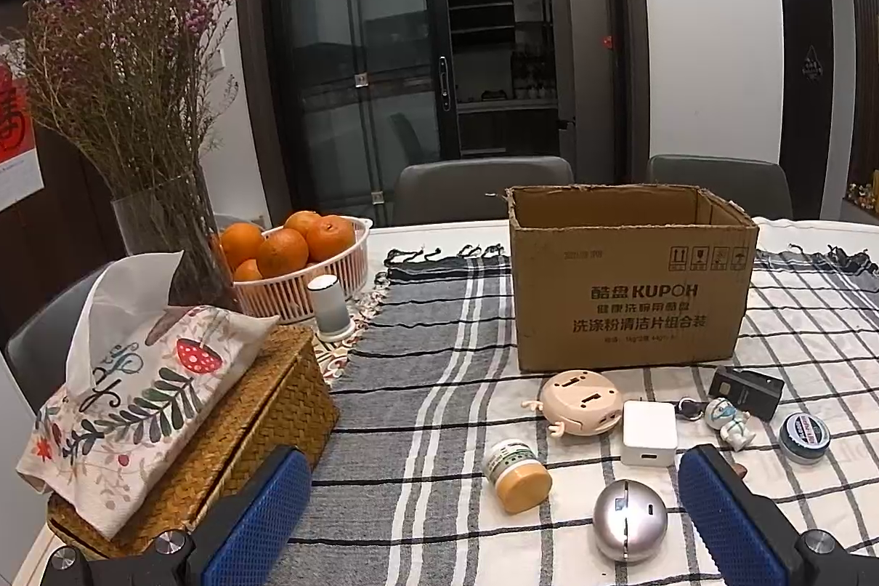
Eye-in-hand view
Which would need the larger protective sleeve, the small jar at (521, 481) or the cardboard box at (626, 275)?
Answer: the cardboard box
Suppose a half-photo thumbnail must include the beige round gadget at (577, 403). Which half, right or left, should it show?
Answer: right
